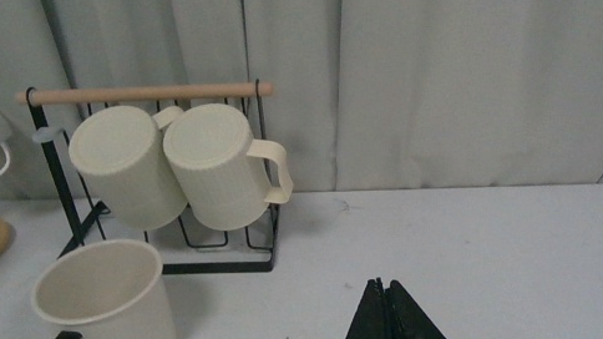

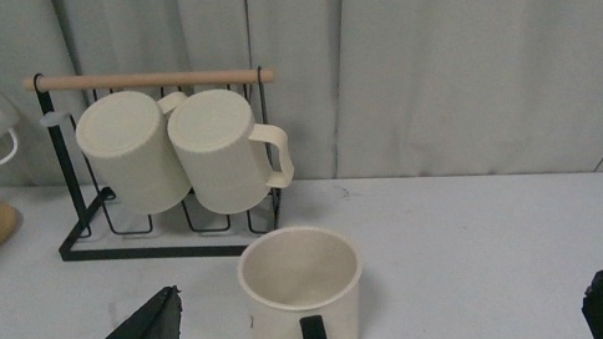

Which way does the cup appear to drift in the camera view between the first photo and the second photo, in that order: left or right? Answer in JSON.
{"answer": "right"}
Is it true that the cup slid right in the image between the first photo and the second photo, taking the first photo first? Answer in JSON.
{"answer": "yes"}
